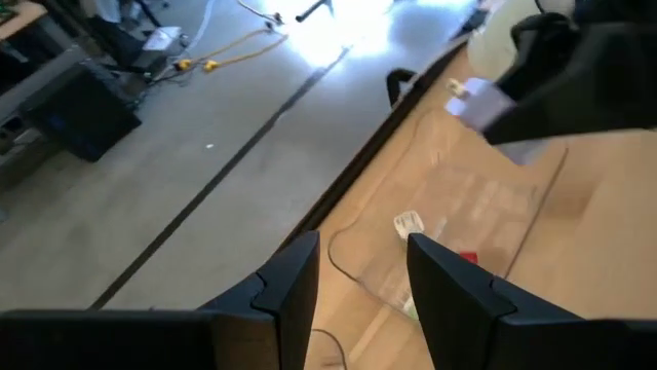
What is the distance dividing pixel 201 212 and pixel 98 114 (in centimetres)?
122.3

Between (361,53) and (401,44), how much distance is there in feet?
0.861

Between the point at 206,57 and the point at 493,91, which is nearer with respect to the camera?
the point at 493,91

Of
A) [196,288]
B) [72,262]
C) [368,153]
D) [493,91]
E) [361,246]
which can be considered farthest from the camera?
[72,262]

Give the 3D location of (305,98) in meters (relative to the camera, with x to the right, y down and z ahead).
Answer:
(-0.165, -0.568, 2.094)

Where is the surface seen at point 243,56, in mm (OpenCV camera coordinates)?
(-696, -1048, 2623)

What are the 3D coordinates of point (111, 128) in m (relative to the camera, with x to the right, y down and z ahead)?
(-1.584, -0.427, 2.368)

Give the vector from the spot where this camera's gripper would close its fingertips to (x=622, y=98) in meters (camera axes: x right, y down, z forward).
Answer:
(0.142, -0.066, 0.062)

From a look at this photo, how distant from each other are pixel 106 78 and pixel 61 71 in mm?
250

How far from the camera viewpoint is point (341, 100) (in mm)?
1984

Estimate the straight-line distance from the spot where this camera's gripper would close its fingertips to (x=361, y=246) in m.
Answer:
0.368

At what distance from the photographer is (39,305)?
1735mm

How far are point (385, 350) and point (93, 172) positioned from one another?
102.11 inches

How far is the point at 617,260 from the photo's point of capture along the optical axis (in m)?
0.369

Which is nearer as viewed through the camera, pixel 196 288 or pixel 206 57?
pixel 196 288

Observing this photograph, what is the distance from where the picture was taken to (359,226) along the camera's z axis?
0.491 m

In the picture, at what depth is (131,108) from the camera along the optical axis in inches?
100.72

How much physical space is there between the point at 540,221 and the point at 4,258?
9.252 ft

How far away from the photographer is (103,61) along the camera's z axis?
275.4cm

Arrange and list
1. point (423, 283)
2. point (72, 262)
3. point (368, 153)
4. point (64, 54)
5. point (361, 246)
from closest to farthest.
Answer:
1. point (423, 283)
2. point (361, 246)
3. point (368, 153)
4. point (72, 262)
5. point (64, 54)

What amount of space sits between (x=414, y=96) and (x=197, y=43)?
297.2cm

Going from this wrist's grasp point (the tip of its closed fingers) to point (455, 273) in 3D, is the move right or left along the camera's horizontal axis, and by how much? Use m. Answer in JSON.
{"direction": "right", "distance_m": 0.018}

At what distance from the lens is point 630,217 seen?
390 millimetres

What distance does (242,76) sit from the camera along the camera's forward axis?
2.446 m

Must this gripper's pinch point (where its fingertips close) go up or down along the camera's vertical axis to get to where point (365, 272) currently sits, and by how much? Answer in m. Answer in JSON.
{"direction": "down", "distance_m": 0.095}

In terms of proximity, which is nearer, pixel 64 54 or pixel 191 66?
pixel 64 54

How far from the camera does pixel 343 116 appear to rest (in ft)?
6.227
